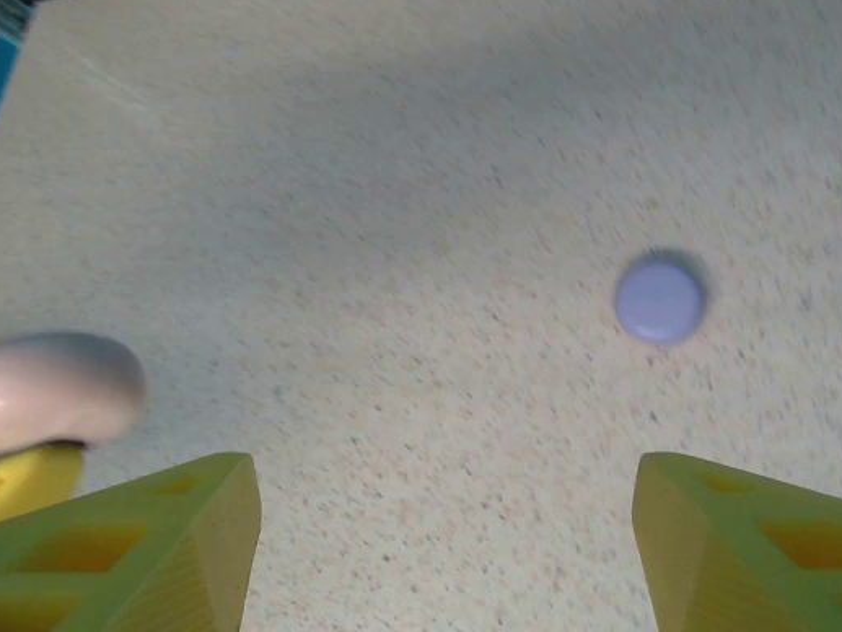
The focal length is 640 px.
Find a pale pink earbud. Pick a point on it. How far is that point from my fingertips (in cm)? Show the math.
Where the fingertips would meet: at (445, 484), depth ≈ 9.3 cm
Pale pink earbud: at (15, 395), depth ≈ 14.2 cm
Forward = object depth − fingertip depth = 14.2 − 9.3 = 4.9 cm
Right of the fingertips ≈ -9.6 cm
Down from the fingertips ≈ -0.1 cm
Distance = √(forward² + right² + down²) = √(4.9² + (-9.6)² + (-0.1)²) = 10.8 cm
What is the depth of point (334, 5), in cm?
56.1
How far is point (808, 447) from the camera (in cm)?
32.4
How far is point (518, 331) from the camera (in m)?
0.403
